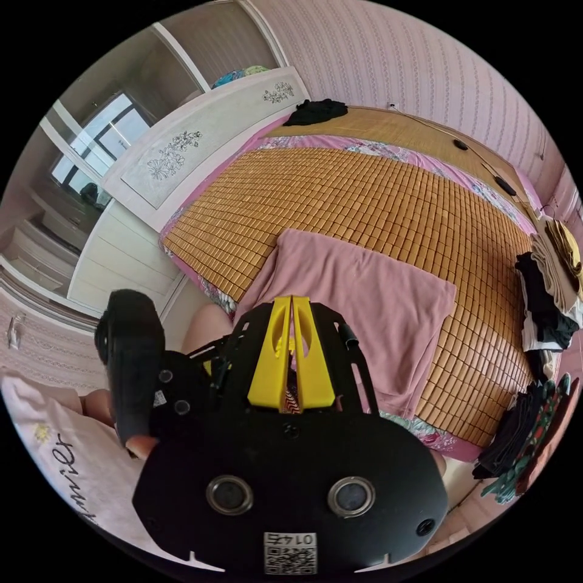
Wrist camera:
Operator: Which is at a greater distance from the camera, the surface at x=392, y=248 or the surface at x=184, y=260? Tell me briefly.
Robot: That would be the surface at x=184, y=260.
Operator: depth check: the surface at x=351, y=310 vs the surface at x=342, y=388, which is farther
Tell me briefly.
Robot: The farther one is the surface at x=351, y=310.
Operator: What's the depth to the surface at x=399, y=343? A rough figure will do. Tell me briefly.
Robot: 11 in, roughly.
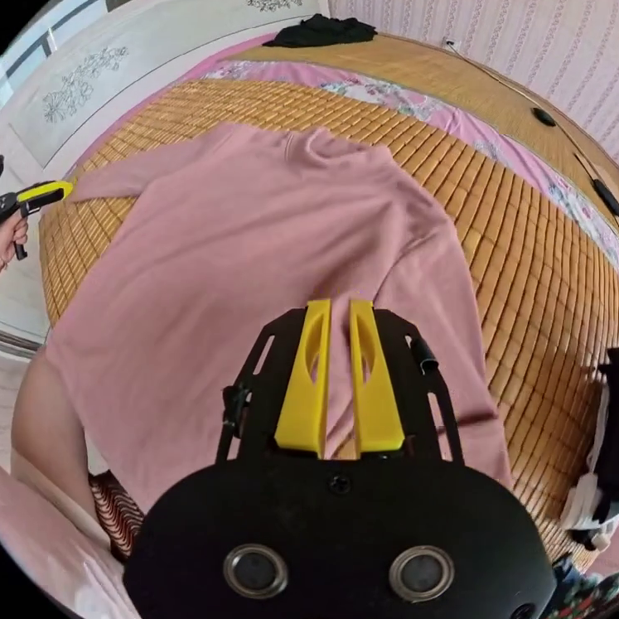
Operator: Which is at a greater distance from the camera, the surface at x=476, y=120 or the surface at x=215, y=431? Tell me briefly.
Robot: That would be the surface at x=476, y=120.
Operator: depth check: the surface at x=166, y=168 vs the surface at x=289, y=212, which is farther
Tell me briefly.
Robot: The farther one is the surface at x=166, y=168.
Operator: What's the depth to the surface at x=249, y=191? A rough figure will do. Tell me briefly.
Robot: 12 in, roughly.
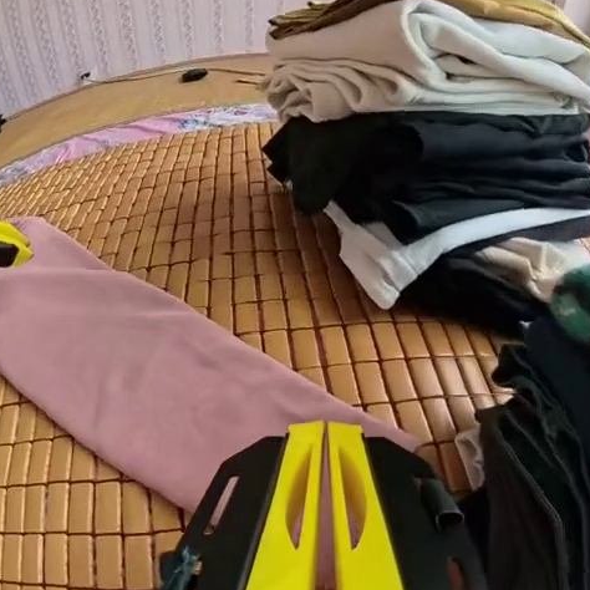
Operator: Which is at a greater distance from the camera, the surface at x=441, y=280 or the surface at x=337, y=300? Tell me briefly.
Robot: That would be the surface at x=337, y=300.
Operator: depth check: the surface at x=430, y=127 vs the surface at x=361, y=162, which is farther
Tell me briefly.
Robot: The farther one is the surface at x=361, y=162.
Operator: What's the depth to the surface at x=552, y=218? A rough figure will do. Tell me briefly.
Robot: 11 in, roughly.
